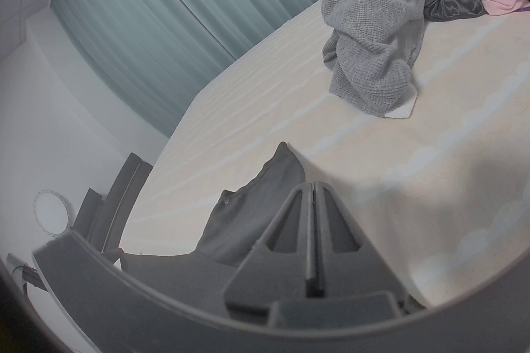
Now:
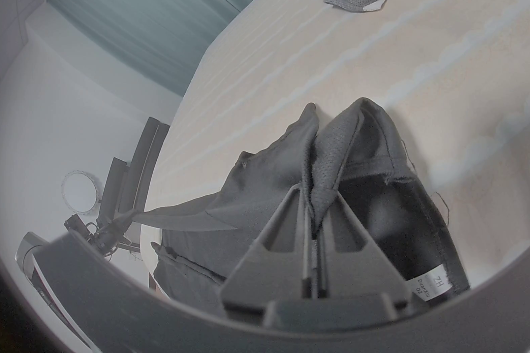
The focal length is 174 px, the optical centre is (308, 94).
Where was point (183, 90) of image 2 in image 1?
[170, 131]
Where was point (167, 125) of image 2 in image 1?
[149, 165]
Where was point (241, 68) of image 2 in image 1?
[224, 146]
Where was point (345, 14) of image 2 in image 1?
[358, 113]
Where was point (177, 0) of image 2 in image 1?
[174, 39]
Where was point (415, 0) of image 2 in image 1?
[456, 111]
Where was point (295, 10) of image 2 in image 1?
[292, 84]
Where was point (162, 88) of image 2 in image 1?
[149, 124]
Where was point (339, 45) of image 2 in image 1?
[351, 170]
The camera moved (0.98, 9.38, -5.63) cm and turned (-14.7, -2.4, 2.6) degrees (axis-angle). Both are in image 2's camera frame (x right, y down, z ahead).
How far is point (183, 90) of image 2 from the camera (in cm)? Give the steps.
In image 1: (170, 131)
Lens distortion: too large to triangulate
Estimated depth ≈ 206.3 cm
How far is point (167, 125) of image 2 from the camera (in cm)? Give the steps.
In image 1: (149, 165)
Lens distortion: too large to triangulate
Estimated depth ≈ 182.4 cm
